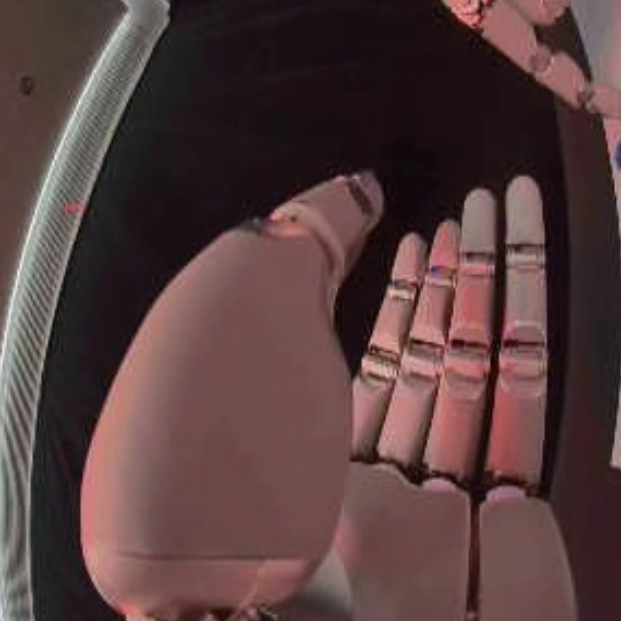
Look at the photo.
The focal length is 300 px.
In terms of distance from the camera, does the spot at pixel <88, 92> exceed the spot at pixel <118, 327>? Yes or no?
Yes
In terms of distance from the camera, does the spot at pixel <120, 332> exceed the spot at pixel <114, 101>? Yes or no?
No
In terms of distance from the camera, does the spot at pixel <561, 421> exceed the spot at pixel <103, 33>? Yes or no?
No
